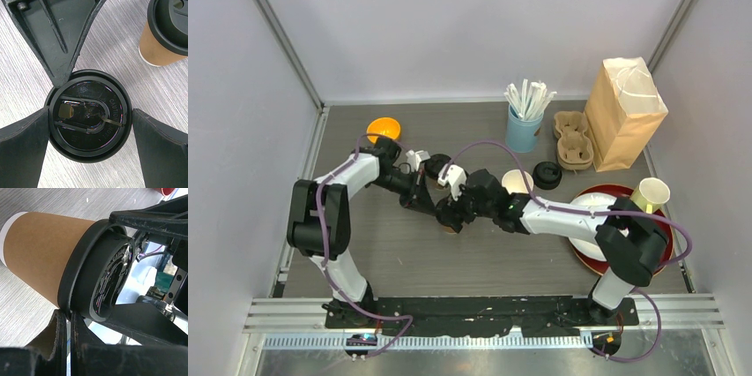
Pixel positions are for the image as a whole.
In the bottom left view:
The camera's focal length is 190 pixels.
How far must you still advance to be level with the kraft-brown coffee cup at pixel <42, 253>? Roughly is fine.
Measured along the approach axis, the fingertips are short of the kraft-brown coffee cup at pixel <42, 253> by 27mm.
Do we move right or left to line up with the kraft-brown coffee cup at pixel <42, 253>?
The kraft-brown coffee cup at pixel <42, 253> is positioned to the gripper's left.
